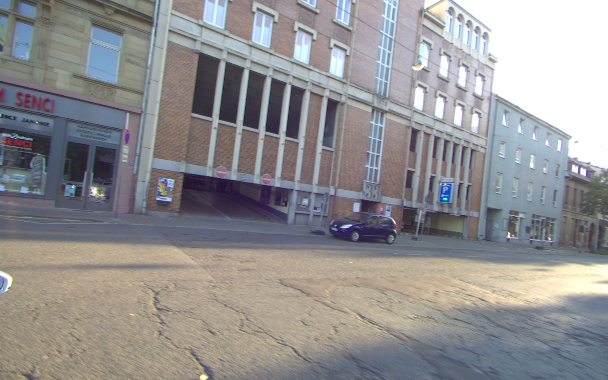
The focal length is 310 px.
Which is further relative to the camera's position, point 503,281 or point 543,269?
point 543,269

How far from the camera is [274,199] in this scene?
21.4 m

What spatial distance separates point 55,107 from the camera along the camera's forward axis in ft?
41.1

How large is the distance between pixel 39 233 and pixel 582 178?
2131 inches

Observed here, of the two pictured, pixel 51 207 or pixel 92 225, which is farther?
pixel 51 207

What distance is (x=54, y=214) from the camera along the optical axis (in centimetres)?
1120

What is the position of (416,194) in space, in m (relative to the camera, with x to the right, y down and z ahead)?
(8.65, -0.28, 24.30)

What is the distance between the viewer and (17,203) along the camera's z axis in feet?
39.7

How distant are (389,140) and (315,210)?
7.67 m

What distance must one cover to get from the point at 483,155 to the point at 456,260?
20660 millimetres

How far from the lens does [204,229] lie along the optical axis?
43.3 ft

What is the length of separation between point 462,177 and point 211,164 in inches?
878

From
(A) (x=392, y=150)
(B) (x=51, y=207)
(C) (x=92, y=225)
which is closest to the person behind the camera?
(C) (x=92, y=225)

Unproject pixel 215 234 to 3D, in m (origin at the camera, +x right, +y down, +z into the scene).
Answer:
(-3.32, 1.28, 11.55)

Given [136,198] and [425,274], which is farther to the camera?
[136,198]

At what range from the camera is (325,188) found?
1994 centimetres

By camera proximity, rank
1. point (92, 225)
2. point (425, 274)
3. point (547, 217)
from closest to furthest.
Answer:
point (425, 274) < point (92, 225) < point (547, 217)

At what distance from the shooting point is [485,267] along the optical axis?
1165cm

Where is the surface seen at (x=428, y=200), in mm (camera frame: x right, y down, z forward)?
(8732, 117, 22088)

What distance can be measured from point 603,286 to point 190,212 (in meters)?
18.0

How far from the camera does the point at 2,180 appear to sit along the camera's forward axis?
12357 millimetres

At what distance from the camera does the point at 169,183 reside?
14746 mm

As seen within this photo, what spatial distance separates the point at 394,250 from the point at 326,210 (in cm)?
484
